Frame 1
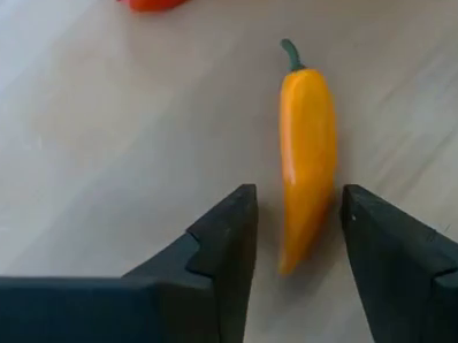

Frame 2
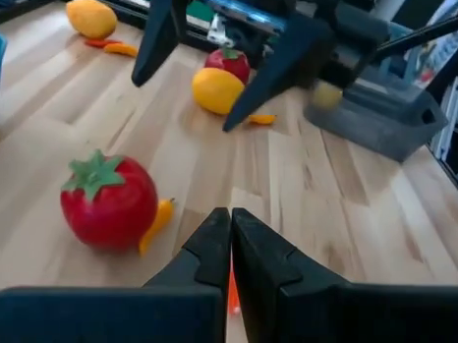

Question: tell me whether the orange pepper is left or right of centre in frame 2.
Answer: left

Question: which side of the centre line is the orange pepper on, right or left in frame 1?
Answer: right

